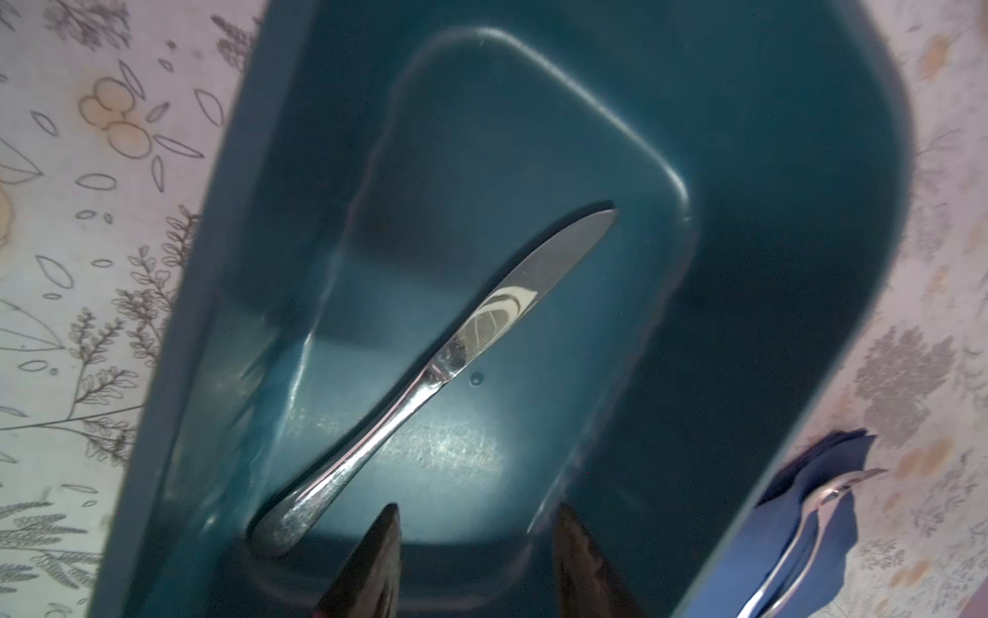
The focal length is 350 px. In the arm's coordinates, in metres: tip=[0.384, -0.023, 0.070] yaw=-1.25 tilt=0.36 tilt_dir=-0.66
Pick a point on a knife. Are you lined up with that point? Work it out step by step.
Knife: pixel (454, 353)
Spot straight below the gripper: (437, 418)
Error right in the picture ≈ 0.008 m
Error up in the picture ≈ 0.027 m
Picture right, in the arm's axes = (cos(yaw), sin(yaw)) = (cos(-1.25), sin(-1.25)) = (0.315, -0.949)
Picture up, in the arm's axes = (-sin(yaw), cos(yaw)) = (0.949, 0.315)
Move = error right × picture right + error up × picture up = 0.008 × (0.315, -0.949) + 0.027 × (0.949, 0.315) = (0.028, 0.001) m
Target = tip + move = (0.384, -0.023) + (0.028, 0.001) = (0.412, -0.022) m
Length of the move = √(0.028² + 0.001²) = 0.028 m
Lined up (within 0.02 m)? 0.028 ≥ 0.02, so no
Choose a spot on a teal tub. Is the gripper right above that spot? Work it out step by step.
Teal tub: pixel (801, 214)
Spot straight below the gripper: (437, 418)
Error right in the picture ≈ 0.115 m
Error up in the picture ≈ 0.077 m
Picture right, in the arm's axes = (cos(yaw), sin(yaw)) = (cos(-1.25), sin(-1.25)) = (0.315, -0.949)
Picture up, in the arm's axes = (-sin(yaw), cos(yaw)) = (0.949, 0.315)
Move = error right × picture right + error up × picture up = 0.115 × (0.315, -0.949) + 0.077 × (0.949, 0.315) = (0.109, -0.085) m
Target = tip + move = (0.384, -0.023) + (0.109, -0.085) = (0.493, -0.108) m
Length of the move = √(0.109² + (-0.085)²) = 0.138 m
Lined up (within 0.02 m)? 0.138 ≥ 0.02, so no
